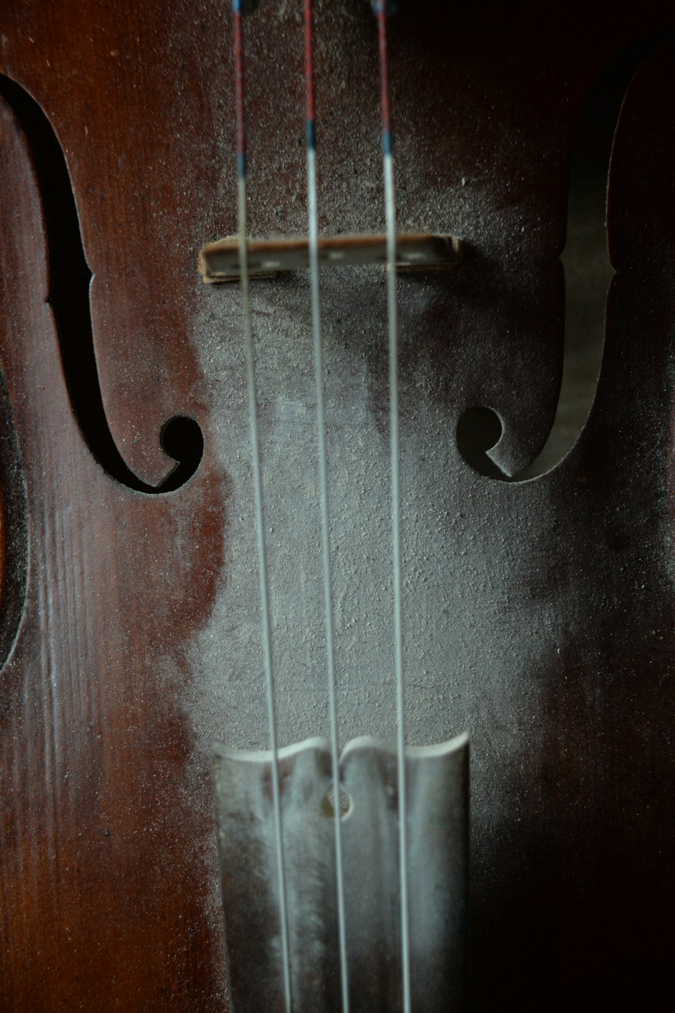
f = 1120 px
Operator: How do the violin bridge at (327, 253) and the f-hole at (576, 276) compare in size? Which is bigger? Answer in a sentence.
Robot: Comparing the violin bridge at (327, 253) with the f-hole at (576, 276) by longest dimension, the larger is the f-hole.
Operator: Let me know the depth of the violin bridge at (327, 253). Tell me briefly.
Robot: The depth of the violin bridge at (327, 253) is 169 mm.
Operator: Estimate the true distance between the f-hole at (576, 276) and the violin bridge at (327, 253). Answer in a sentence.
Robot: In the real scene, the f-hole at (576, 276) and the violin bridge at (327, 253) are separated by 46 mm, point to point.
